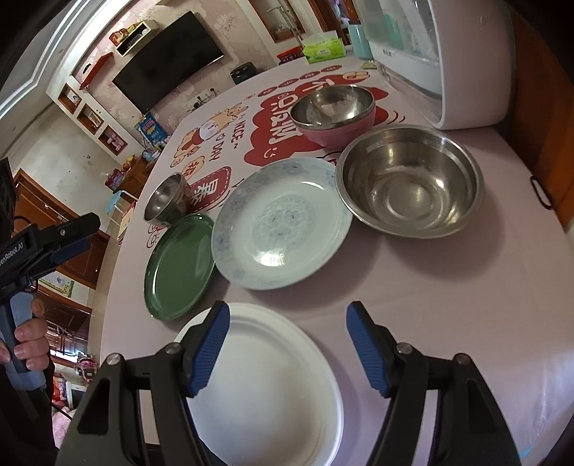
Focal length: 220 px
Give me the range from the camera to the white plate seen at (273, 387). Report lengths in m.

Roughly 0.184 metres.

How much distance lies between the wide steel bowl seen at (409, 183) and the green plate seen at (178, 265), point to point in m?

Roughly 0.343 metres.

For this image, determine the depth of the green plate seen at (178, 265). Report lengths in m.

Roughly 0.315 metres.

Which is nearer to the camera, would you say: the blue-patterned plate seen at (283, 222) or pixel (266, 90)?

The blue-patterned plate seen at (283, 222).

